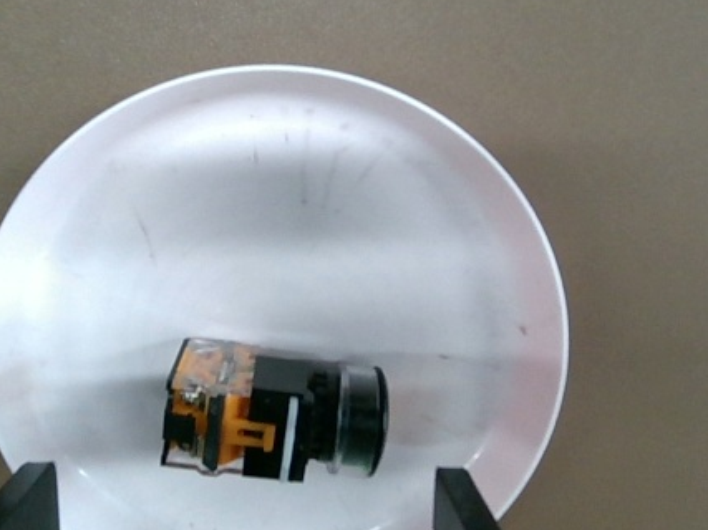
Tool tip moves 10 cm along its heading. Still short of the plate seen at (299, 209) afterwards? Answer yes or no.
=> No
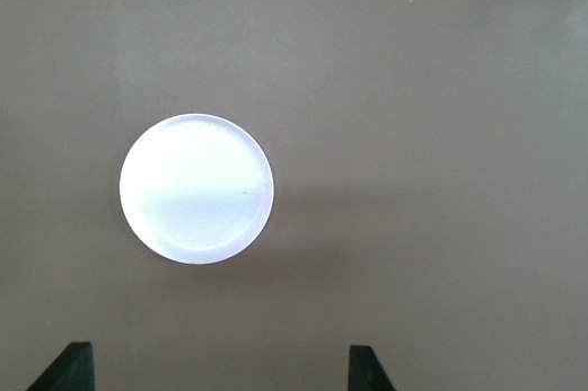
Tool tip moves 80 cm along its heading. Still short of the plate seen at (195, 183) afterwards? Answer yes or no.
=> No
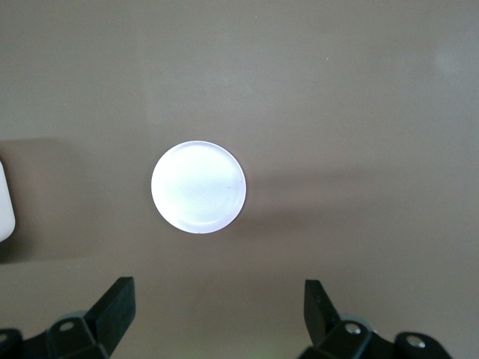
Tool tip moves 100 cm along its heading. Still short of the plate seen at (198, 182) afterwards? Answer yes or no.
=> No
